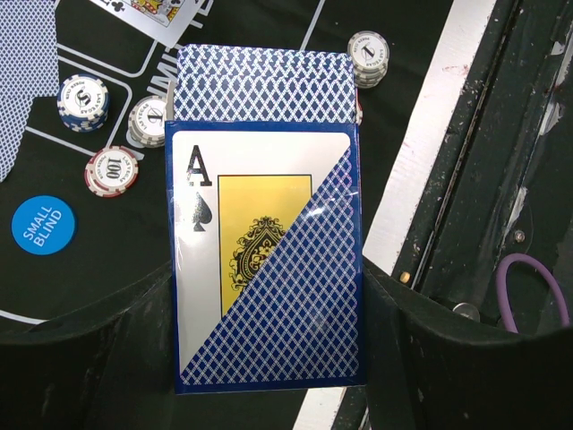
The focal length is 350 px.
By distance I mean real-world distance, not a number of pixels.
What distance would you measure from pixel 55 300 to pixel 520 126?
0.470 meters

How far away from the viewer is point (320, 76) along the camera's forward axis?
0.387 ft

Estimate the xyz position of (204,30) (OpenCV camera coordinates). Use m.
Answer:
(-0.078, -0.175, 0.323)

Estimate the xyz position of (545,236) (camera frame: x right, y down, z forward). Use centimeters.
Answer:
(25.8, 1.8, 34.8)

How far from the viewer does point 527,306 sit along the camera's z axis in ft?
1.122

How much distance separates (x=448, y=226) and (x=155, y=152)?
0.934ft

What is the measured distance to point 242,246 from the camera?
0.115 m

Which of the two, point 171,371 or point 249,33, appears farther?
point 249,33

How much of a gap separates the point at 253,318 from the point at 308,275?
0.075 ft

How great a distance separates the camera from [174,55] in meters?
0.319

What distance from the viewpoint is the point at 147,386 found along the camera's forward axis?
93mm

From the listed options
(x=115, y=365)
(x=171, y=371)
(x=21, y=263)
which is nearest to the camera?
(x=115, y=365)

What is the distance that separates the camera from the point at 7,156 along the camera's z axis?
29.8 centimetres

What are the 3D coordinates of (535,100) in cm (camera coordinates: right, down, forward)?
(25.6, -12.3, 35.8)

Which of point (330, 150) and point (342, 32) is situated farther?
point (342, 32)

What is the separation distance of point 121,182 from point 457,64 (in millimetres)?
343

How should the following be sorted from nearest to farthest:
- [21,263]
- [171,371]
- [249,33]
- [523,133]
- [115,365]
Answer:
[115,365], [171,371], [21,263], [249,33], [523,133]

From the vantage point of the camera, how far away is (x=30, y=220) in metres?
0.294

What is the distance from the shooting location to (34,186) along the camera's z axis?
29.9 cm

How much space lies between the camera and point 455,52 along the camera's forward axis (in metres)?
0.352

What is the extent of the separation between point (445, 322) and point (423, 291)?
0.282 metres

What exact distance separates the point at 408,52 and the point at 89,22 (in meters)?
0.300

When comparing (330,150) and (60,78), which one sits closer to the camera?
(330,150)
